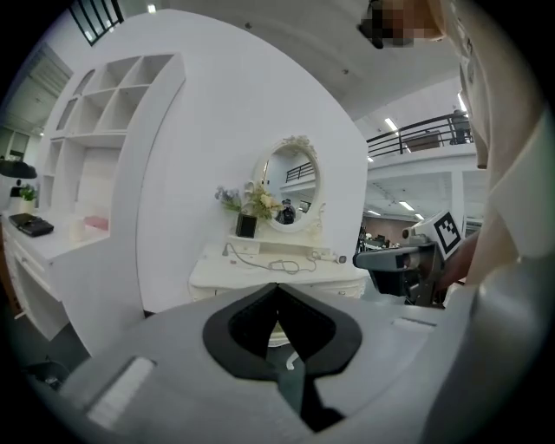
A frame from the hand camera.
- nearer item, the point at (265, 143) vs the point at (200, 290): The point at (200, 290).
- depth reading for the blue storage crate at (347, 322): Not in view.
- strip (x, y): (268, 265)
